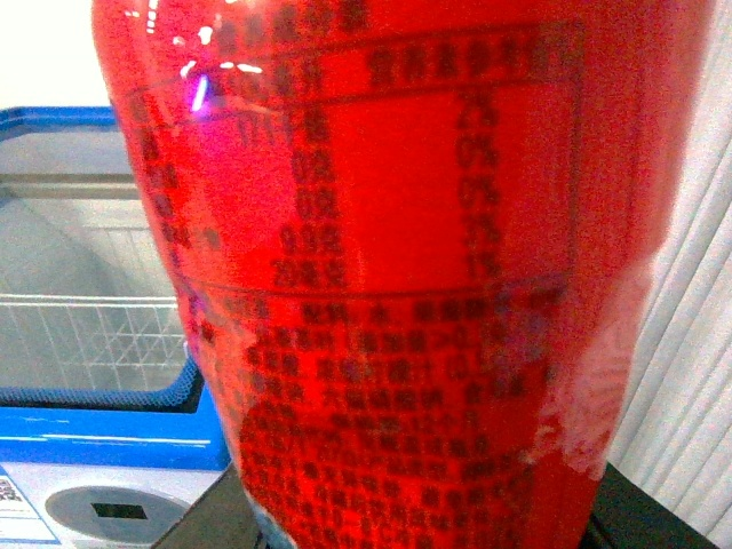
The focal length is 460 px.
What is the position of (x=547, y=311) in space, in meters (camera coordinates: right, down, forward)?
(0.022, 0.004, 0.055)

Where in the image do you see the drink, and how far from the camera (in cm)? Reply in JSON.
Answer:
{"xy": [378, 287], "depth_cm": 5.0}

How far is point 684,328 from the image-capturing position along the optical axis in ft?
1.665

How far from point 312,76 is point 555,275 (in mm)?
36

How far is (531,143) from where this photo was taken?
49mm

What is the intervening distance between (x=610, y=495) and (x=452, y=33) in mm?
66

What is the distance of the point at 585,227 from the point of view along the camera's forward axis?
55 mm

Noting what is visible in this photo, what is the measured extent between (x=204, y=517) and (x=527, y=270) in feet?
0.173

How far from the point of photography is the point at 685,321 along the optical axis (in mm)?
503

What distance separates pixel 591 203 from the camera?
55 mm

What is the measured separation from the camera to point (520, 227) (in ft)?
0.168

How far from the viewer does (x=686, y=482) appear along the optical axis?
21.60 inches

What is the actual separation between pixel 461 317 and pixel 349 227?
0.63 inches

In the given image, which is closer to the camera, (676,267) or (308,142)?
(308,142)

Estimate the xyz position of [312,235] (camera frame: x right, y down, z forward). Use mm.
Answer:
(-6, -5, 51)

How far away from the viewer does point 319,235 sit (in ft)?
0.165

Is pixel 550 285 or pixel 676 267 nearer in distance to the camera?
pixel 550 285
